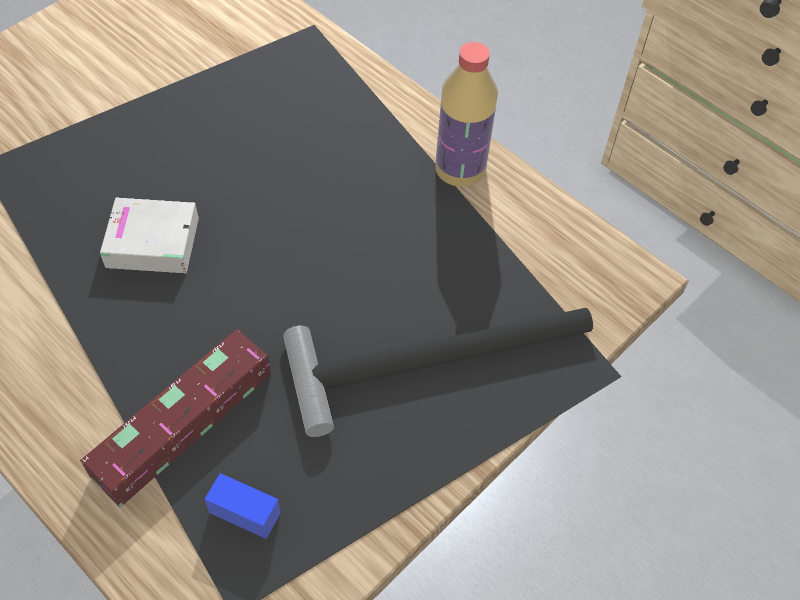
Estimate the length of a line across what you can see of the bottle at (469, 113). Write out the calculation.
Actual size ≈ 5.5 cm
Edge pixels: (440, 111), (493, 116)
Size in pixels = sqrt((493 - 440)^2 + (116 - 111)^2) = 53 px
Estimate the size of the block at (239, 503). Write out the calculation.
Actual size ≈ 6.4 cm
Edge pixels: (210, 491), (276, 520)
Size in pixels = sqrt((276 - 210)^2 + (520 - 491)^2) = 72 px
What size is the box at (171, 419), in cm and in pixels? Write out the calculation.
Actual size ≈ 19.0 cm
Edge pixels: (98, 485), (256, 346)
Size in pixels = sqrt((256 - 98)^2 + (485 - 346)^2) = 210 px
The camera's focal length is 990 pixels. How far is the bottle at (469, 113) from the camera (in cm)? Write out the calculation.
Depth = focal length * actual size / size in pixels = 990 * 5.5 / 53 = 102.7 cm
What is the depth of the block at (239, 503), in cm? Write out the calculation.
Depth = focal length * actual size / size in pixels = 990 * 6.4 / 72 = 88.0 cm
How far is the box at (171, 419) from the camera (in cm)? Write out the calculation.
Depth = focal length * actual size / size in pixels = 990 * 19.0 / 210 = 89.6 cm
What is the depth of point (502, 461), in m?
0.937
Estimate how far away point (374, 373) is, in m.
0.962
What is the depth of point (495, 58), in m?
2.321
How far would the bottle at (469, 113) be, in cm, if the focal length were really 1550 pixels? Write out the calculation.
Depth = focal length * actual size / size in pixels = 1550 * 5.5 / 53 = 160.8 cm
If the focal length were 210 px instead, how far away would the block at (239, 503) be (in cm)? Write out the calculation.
Depth = focal length * actual size / size in pixels = 210 * 6.4 / 72 = 18.7 cm
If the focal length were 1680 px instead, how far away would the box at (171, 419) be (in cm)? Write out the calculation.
Depth = focal length * actual size / size in pixels = 1680 * 19.0 / 210 = 152.0 cm
